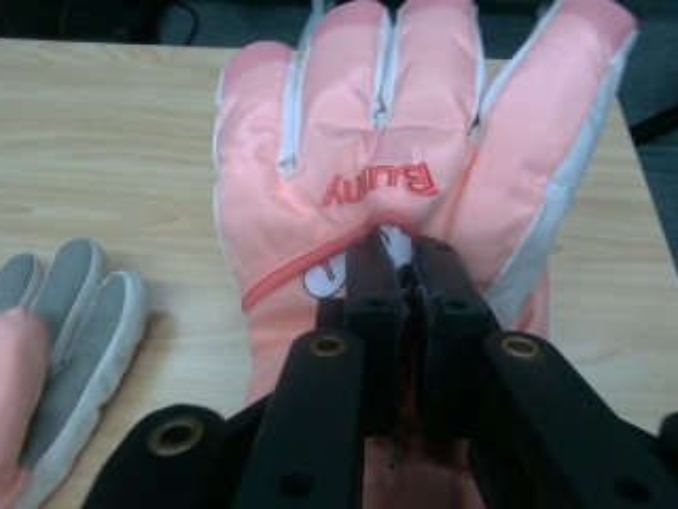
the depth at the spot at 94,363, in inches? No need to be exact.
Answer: 8
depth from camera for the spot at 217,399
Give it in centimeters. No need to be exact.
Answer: 22
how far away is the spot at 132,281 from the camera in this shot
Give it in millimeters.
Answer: 224
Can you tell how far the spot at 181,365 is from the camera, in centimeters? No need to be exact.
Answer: 23
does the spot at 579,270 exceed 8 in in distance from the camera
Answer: Yes.
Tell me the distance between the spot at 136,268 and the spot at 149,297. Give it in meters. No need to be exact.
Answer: 0.05
